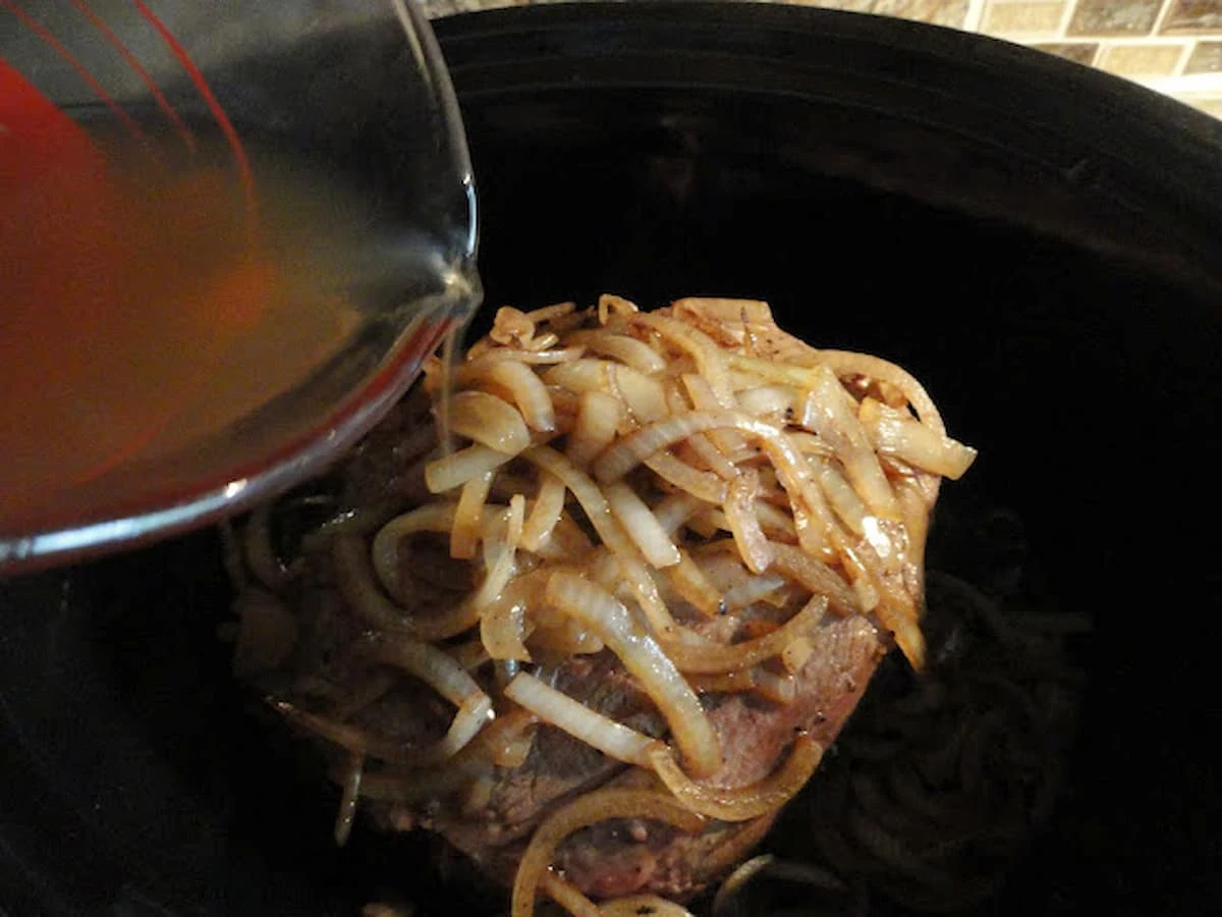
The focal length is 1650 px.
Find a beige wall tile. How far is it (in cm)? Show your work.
Pixel: (1142, 60)
Edges: (1099, 61), (1179, 57)
Size in pixels = √((1179 - 1099)² + (61 - 57)²) = 80 px
Actual size ≈ 4.7 cm
Depth = focal length · actual size / size in pixels = 1650 · 4.7 / 80 = 96.9 cm
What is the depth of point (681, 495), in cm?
65.1
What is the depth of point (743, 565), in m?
0.65
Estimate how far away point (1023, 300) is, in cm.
72.0
